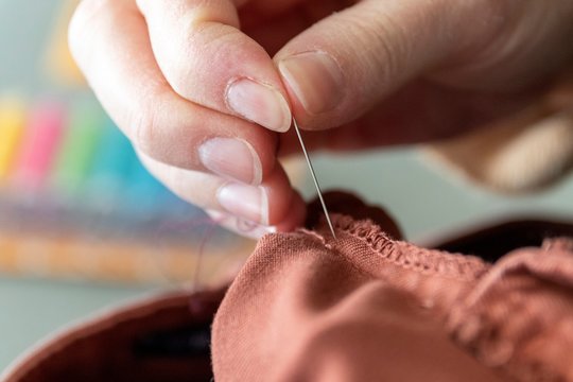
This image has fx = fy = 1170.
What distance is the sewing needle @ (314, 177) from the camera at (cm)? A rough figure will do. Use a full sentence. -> The sewing needle @ (314, 177) has a depth from the camera of 22 cm.
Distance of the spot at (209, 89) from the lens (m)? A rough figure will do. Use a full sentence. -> From where the picture was taken, the spot at (209, 89) is about 0.22 m away.
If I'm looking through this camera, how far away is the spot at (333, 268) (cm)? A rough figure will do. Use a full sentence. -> The spot at (333, 268) is at a depth of 20 cm.
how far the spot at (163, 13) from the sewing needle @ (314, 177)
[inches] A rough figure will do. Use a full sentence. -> The distance separating the spot at (163, 13) and the sewing needle @ (314, 177) is roughly 2 in.
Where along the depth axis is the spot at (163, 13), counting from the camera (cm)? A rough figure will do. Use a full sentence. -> The camera sees the spot at (163, 13) at a depth of 23 cm.
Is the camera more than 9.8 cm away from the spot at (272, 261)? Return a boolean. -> True
